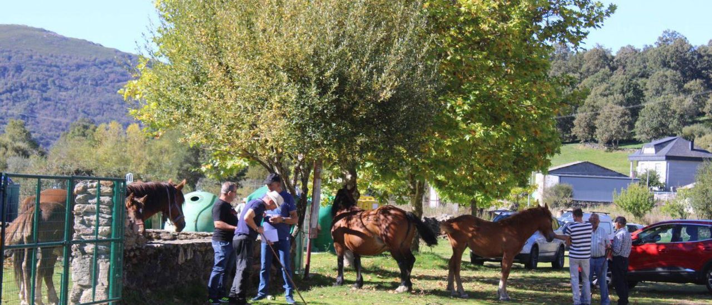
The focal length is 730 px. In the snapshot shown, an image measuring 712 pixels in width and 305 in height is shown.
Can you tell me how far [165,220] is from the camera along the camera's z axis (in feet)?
44.0

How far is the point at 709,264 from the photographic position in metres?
16.8

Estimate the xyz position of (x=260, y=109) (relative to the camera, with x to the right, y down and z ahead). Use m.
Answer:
(-1.57, -0.70, 11.93)

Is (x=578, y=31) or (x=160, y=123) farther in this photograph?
(x=578, y=31)

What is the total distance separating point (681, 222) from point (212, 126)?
38.9ft

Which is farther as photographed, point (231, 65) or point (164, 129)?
point (164, 129)

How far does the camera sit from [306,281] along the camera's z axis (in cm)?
1490

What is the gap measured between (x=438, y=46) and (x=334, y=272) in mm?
5760

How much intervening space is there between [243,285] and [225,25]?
446cm

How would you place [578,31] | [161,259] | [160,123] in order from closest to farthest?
[161,259]
[160,123]
[578,31]

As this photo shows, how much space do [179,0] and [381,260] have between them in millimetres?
10072

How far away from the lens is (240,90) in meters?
11.9

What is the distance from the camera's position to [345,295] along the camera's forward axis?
43.6 feet

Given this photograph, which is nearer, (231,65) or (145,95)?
(231,65)

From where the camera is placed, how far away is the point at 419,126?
1327cm

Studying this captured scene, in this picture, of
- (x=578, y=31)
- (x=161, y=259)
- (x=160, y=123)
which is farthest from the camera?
(x=578, y=31)

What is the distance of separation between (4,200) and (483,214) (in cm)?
3943

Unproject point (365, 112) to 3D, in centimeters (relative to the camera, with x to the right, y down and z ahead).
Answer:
(16, -67, 1229)

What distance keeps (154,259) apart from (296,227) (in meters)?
4.28

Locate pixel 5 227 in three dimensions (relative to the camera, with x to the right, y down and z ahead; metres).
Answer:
(-3.74, 0.80, 7.76)

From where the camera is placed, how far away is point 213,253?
1274 centimetres

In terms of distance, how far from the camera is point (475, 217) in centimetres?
1443

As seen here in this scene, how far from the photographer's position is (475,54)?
54.9 ft
